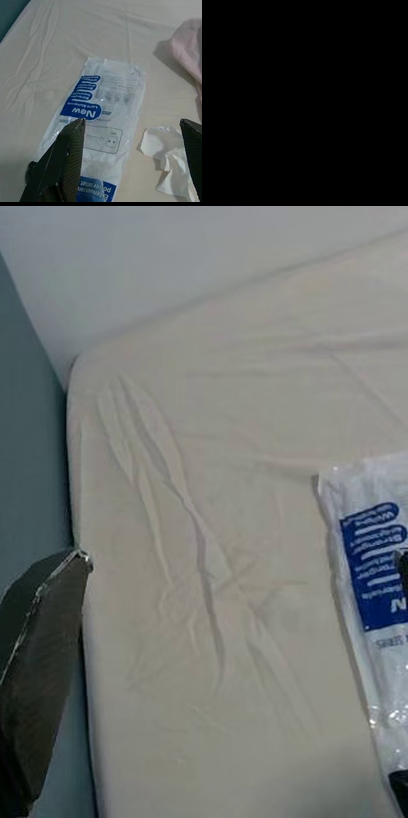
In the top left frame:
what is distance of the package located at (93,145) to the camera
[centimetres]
38.0 centimetres
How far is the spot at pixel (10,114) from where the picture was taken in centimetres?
45.6 centimetres
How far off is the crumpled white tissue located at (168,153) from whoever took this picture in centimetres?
33.3 centimetres
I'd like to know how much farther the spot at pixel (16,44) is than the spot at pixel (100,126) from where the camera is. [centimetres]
19.9 centimetres
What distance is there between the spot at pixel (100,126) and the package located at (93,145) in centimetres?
4.0 centimetres
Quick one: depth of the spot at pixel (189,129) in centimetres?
9.7 centimetres
